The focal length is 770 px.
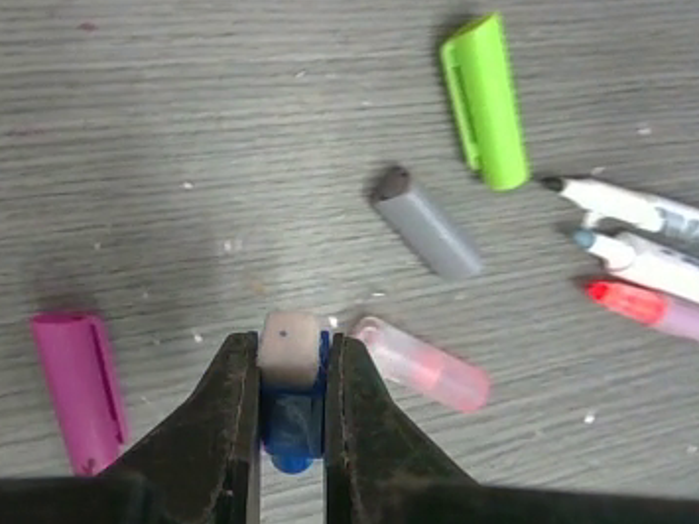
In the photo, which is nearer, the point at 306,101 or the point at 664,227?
the point at 306,101

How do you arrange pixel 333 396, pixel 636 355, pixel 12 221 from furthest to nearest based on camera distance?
pixel 636 355, pixel 12 221, pixel 333 396

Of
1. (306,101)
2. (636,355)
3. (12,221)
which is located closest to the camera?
(12,221)

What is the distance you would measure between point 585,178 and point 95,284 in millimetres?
133

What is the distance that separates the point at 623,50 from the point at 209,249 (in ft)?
0.41

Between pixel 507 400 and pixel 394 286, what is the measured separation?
53 millimetres

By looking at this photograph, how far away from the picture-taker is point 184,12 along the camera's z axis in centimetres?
16.0

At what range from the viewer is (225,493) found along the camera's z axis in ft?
0.25

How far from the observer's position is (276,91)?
0.17m

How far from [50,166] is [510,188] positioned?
116mm

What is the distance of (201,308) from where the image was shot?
0.18 meters

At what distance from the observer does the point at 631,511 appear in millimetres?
35

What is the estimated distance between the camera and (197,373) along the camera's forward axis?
180 millimetres

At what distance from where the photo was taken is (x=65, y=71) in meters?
0.15

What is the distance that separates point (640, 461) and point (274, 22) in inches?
7.12

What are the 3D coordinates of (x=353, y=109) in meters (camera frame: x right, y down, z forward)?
(0.001, -0.036, 0.181)

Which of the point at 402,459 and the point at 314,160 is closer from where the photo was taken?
the point at 402,459

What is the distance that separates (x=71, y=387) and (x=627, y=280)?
6.20 inches

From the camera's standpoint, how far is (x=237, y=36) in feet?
0.55

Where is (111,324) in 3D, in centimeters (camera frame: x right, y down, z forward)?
(-5.3, 1.4, 16.9)

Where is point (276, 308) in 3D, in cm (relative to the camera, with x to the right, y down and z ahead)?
(-1.8, 1.1, 18.5)

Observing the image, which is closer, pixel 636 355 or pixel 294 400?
pixel 294 400

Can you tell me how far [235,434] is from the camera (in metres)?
0.09
